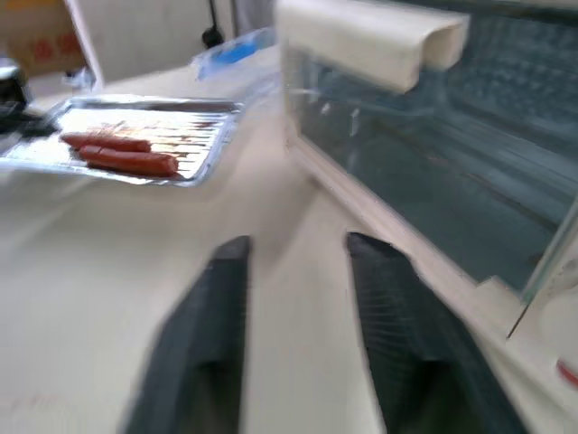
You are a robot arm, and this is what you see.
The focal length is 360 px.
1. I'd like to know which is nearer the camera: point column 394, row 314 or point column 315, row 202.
Out of point column 394, row 314 and point column 315, row 202, closest to the camera is point column 394, row 314.
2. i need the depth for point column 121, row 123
In this image, the depth of point column 121, row 123 is roughly 45.5 cm.
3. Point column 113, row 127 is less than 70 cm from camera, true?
Yep
